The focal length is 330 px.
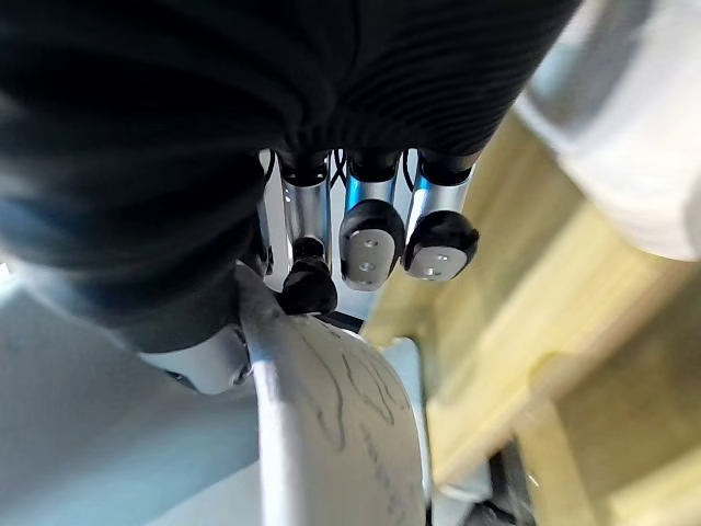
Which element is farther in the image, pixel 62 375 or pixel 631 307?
pixel 631 307

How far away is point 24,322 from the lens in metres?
0.083

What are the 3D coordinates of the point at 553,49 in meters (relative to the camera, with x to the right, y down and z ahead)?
(0.119, -0.127, 0.184)

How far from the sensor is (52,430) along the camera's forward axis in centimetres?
8.4

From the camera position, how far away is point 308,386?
7.7 centimetres

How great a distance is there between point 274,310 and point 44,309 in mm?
49

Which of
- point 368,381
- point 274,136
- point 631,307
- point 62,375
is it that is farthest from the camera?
point 631,307

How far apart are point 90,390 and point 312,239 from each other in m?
0.081

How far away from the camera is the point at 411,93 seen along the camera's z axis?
2.38 inches

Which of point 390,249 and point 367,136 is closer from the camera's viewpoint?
point 367,136

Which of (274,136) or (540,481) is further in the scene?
(540,481)

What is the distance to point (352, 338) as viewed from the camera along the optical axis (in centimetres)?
11.2

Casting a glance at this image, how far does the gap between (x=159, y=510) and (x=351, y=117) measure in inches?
3.55

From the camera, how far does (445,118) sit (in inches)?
2.73

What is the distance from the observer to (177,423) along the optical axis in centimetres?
8.1

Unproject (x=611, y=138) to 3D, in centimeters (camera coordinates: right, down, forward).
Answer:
(12.1, -6.2, 14.8)

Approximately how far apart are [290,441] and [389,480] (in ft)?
0.128

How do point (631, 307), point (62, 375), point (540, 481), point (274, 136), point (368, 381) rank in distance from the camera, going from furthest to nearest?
point (540, 481), point (631, 307), point (368, 381), point (62, 375), point (274, 136)

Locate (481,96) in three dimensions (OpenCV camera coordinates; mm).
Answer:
(27, -35, 64)

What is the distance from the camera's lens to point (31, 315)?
0.255 ft

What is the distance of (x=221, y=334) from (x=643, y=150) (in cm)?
16.9

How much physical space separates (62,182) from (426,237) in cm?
9.2

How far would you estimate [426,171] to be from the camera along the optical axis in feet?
0.339
